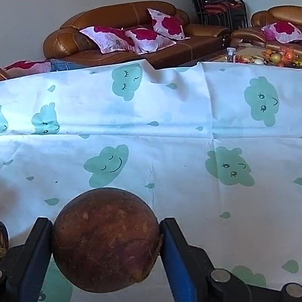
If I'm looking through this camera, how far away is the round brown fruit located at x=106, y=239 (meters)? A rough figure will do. ~0.10 meters
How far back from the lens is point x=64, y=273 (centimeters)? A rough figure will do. ~10 centimeters
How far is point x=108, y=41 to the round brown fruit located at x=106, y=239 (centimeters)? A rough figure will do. ~224 centimeters
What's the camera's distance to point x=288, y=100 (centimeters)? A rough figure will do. ~29 centimeters
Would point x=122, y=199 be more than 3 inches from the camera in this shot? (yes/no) yes
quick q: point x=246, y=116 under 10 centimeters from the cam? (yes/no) no
